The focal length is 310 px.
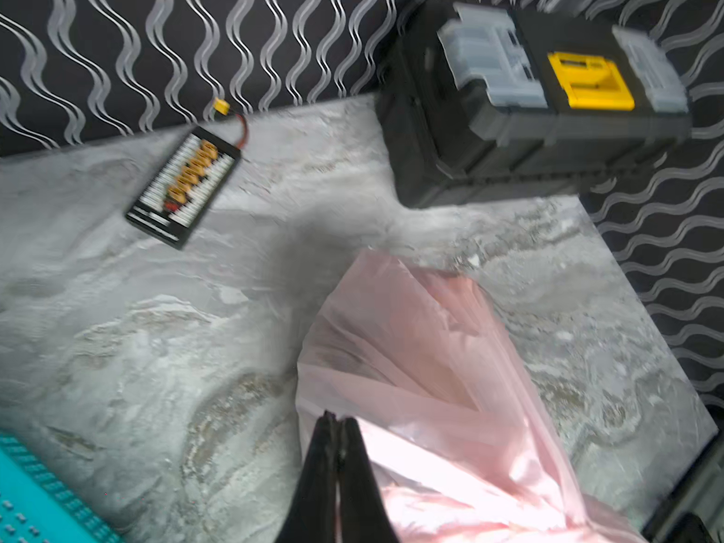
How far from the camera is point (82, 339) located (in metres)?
0.30

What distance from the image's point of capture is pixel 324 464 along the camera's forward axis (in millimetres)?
73

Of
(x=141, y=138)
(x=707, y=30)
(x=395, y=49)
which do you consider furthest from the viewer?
(x=707, y=30)

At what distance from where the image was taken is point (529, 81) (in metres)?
0.36

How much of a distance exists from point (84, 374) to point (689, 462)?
83.5 centimetres

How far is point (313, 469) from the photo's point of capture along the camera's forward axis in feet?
0.24

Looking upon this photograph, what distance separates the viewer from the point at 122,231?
1.100 feet

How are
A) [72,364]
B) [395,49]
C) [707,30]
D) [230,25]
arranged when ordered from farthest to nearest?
[707,30], [395,49], [230,25], [72,364]

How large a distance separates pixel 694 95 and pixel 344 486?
72.5 cm

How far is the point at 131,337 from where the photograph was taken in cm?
31.2

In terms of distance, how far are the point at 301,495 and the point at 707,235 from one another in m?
0.74

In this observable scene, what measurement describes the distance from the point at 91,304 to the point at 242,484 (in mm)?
234

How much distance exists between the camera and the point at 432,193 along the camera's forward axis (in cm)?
42.2

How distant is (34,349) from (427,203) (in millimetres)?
475

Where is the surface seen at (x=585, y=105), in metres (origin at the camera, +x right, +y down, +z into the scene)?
(0.264, -0.185, 0.387)

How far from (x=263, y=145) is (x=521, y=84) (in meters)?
0.33

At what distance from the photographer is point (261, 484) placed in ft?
1.06

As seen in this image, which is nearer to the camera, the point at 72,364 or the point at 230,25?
the point at 72,364

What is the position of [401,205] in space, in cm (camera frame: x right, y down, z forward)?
(5.8, -9.6, 48.1)

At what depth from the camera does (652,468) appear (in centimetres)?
50.6

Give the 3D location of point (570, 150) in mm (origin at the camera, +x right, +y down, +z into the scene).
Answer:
(259, -142, 406)

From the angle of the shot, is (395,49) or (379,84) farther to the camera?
(379,84)
